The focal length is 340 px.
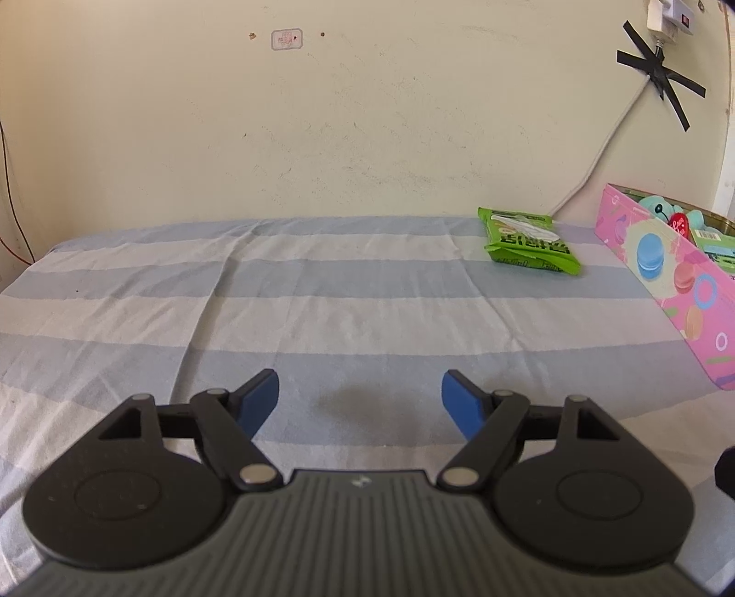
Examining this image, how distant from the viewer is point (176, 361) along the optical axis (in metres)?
0.195

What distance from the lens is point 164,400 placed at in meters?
0.168

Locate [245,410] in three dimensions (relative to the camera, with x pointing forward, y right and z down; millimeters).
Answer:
(101, -36, 37)

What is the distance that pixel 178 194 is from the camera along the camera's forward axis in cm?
38.5

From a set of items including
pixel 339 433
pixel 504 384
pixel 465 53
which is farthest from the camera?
pixel 465 53

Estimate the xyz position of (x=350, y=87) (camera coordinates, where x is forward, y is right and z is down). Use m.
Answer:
(0.320, -0.009, -0.224)

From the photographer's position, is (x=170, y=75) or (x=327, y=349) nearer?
(x=327, y=349)

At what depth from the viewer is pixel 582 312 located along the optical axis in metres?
0.227

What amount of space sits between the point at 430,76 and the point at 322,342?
0.303 m

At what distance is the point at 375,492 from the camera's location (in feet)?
0.184

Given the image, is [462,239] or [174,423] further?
[462,239]

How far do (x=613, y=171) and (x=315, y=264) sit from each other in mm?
424

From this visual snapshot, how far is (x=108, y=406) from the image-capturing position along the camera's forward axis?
0.159 meters

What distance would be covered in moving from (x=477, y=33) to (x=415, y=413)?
0.378 meters

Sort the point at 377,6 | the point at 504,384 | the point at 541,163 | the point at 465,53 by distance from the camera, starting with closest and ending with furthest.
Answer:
the point at 504,384 → the point at 377,6 → the point at 465,53 → the point at 541,163

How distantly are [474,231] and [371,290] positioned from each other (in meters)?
0.166

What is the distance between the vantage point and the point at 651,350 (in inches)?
7.21

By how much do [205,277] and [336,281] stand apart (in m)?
0.118

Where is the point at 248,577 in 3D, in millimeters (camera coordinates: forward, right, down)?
(35, -16, 41)

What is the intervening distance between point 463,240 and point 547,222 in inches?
4.26

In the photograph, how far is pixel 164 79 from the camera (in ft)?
0.977

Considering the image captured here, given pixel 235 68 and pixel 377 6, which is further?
pixel 235 68

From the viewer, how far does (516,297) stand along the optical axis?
246mm
